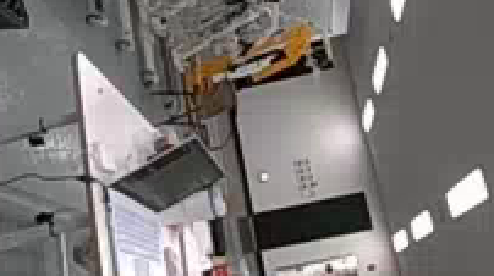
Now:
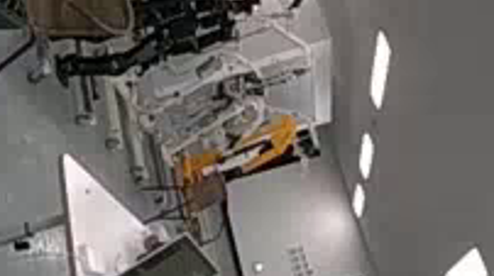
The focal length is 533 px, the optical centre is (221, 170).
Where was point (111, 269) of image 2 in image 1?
[122, 168]
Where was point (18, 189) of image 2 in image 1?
[29, 87]
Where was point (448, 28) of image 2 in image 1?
out of view
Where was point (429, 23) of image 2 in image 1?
out of view
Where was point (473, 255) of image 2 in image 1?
[476, 175]
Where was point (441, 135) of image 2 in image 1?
[458, 53]
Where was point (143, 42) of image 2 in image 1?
out of view
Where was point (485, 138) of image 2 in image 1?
out of view
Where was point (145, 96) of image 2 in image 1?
out of view
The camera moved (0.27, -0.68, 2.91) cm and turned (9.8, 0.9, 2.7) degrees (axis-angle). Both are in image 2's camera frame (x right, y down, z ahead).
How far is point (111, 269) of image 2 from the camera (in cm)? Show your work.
In image 1: (122, 168)
Lens distortion: small
Corrected for the turn = (122, 168) rotated by (-9.8, -0.9, -2.7) degrees = (114, 265)
Shift in y = 265 − 269 = -4 px, too small to triangulate
Depth ≈ 129.0 cm
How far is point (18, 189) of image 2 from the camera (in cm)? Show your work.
In image 1: (29, 87)
Lens distortion: small
Corrected for the turn = (29, 87) rotated by (-9.8, -0.9, -2.7) degrees = (20, 188)
Shift in x = 20 − 18 = 2 px, too small to triangulate
Depth ≈ 251.1 cm
